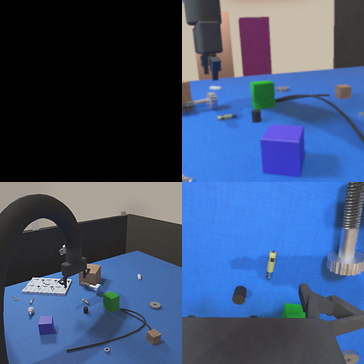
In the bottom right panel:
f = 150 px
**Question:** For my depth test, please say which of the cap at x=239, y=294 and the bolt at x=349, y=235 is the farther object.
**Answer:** cap

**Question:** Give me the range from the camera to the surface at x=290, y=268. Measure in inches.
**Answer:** 9.7

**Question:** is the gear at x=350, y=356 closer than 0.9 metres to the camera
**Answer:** yes

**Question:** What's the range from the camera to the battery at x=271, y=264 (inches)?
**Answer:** 9.1

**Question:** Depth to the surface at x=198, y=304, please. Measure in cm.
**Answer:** 28.2

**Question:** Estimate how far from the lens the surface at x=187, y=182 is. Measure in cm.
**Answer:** 18.3

